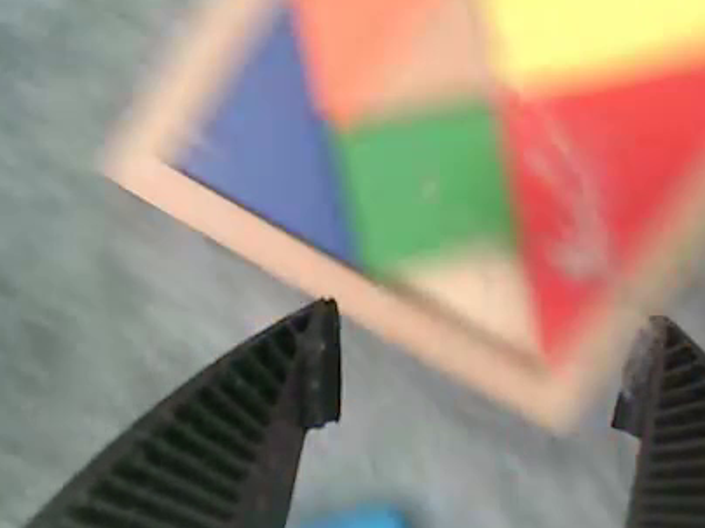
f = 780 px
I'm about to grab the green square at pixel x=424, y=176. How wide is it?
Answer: 35 millimeters
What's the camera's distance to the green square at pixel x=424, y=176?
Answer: 172 millimeters
